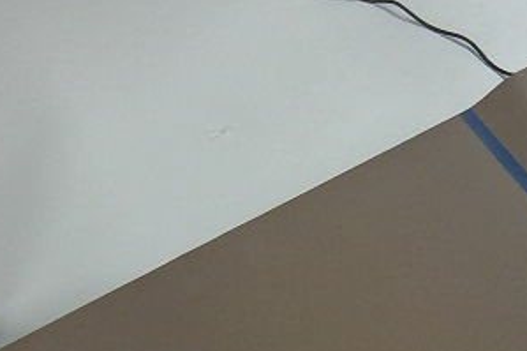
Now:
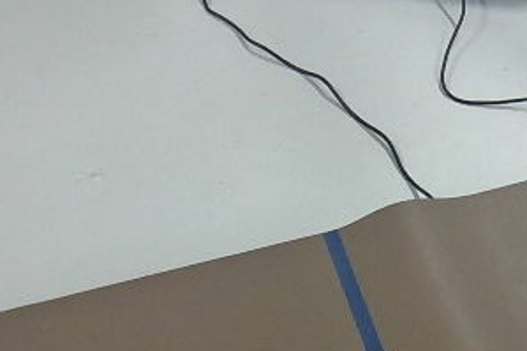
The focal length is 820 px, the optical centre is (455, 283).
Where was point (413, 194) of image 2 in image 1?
[506, 80]
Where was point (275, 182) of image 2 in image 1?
[383, 98]
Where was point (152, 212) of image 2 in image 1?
[287, 147]
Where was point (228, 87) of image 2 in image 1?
[313, 29]
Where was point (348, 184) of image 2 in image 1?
[446, 85]
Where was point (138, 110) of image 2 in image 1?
[242, 67]
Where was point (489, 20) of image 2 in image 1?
out of view
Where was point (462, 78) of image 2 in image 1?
out of view
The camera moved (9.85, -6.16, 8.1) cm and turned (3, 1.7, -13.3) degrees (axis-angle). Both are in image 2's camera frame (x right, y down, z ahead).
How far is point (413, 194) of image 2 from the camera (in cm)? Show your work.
Match in image 1: (506, 80)
Lens distortion: small
Corrected for the turn = (506, 80) rotated by (-3, -1.7, 13.3) degrees = (521, 139)
Shift in x = 521 - 413 = 108 px
Pixels from centre = 521 - 455 = 66 px
Depth = (focal length · move right - pixels from centre · move ahead) / shift = (820 · 9.85 - 66 · 8.1) / 108 = (8077 - 534.6) / 108 = 7542.4 / 108 = 69.8 cm
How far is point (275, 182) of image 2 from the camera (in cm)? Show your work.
Match in image 1: (383, 98)
Lens distortion: small
Corrected for the turn = (383, 98) rotated by (-3, -1.7, 13.3) degrees = (399, 128)
Shift in x = 399 - 275 = 124 px
Pixels from centre = 399 - 455 = -56 px
Depth = (focal length · move right - pixels from centre · move ahead) / shift = (820 · 9.85 - (-56) · 8.1) / 124 = (8077 - (-453.6)) / 124 = 8530.6 / 124 = 68.8 cm
